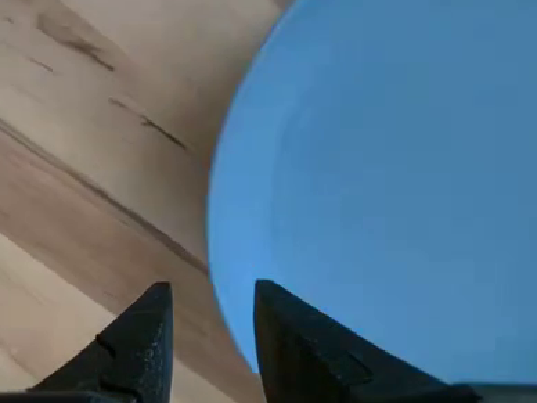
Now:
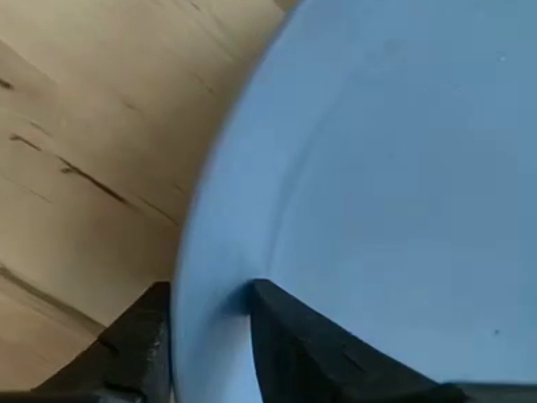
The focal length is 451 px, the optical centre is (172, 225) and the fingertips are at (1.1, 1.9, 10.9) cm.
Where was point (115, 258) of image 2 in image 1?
[175, 185]
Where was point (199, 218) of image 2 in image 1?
[218, 169]
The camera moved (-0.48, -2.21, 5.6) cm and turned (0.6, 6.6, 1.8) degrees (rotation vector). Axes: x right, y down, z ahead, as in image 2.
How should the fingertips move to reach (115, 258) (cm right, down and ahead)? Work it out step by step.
In image 1: (175, 185)
Lens distortion: small
Corrected for the turn = (175, 185) rotated by (-0.6, -6.6, -1.8) degrees = (122, 190)
Parallax in y = 190 - 258 = -68 px
Pixels from centre = 190 - 225 = -35 px
Depth = (focal length * move down - pixels from centre * move ahead) / parallax = (451 * (-2.21) - (-35) * 5.6) / (-68) = (-996.71 - (-196)) / (-68) = -800.71 / (-68) = 11.8 cm
Right of the camera = (x - centre x) * depth / focal length = (115 - 172) * 11.8 / 451 = -1.5 cm
Down from the camera = (y - centre y) * depth / focal length = (258 - 225) * 11.8 / 451 = 0.9 cm
Offset = (right, down, depth) - fingertips = (-1.5, 0.9, 11.8) - (1.1, 1.9, 10.9) = (-2.6, -1.0, 0.9) cm
Between the fingers? maybe
